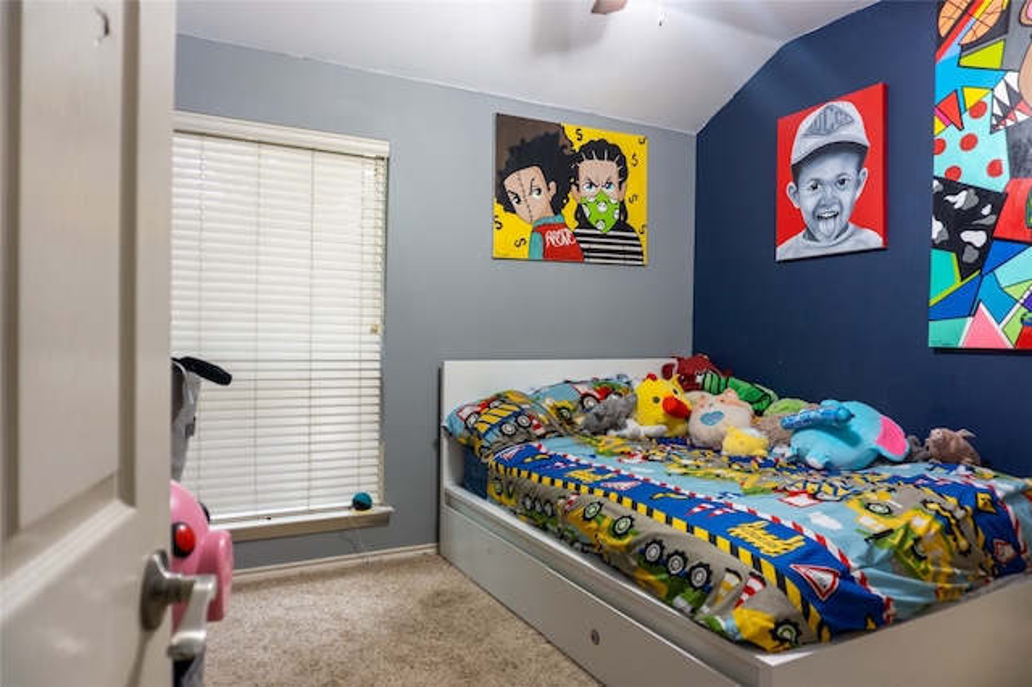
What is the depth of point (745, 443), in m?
2.48
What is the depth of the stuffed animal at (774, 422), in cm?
269.7
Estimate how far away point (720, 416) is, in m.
2.73
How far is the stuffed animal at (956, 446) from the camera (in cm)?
219.7
